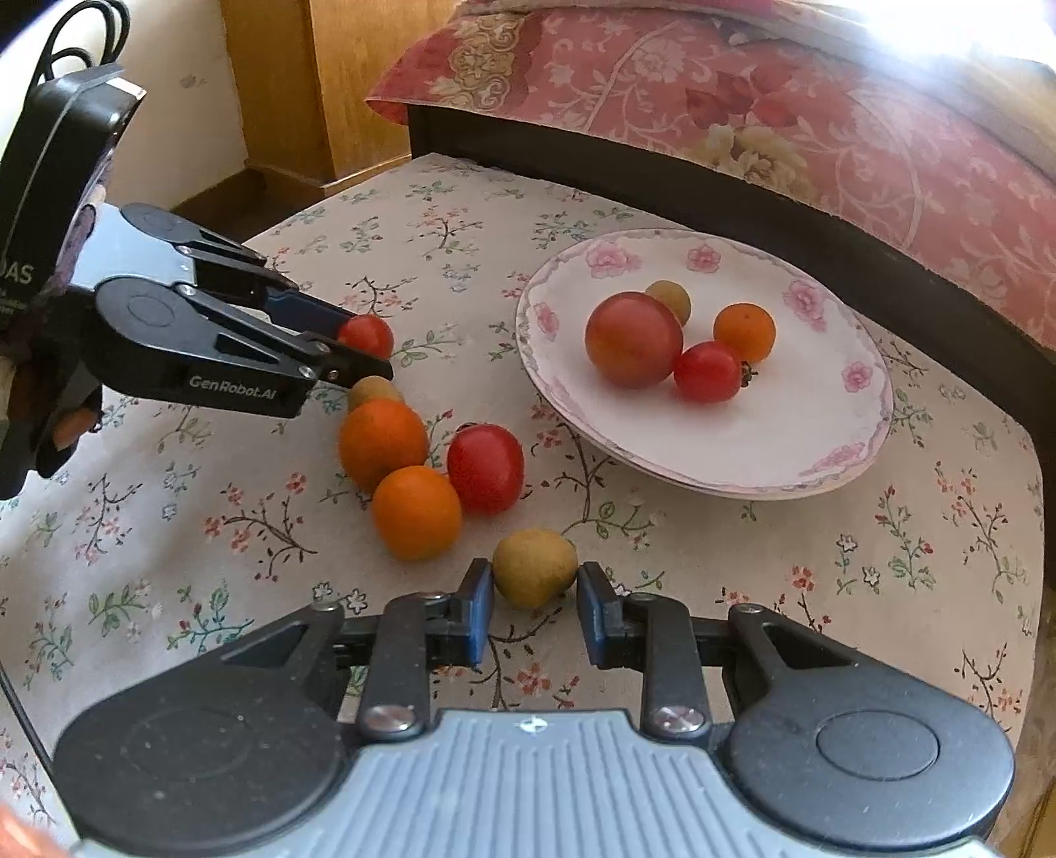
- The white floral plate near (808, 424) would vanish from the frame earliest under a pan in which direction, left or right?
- Left.
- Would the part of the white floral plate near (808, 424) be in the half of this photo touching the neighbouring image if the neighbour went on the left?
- No.
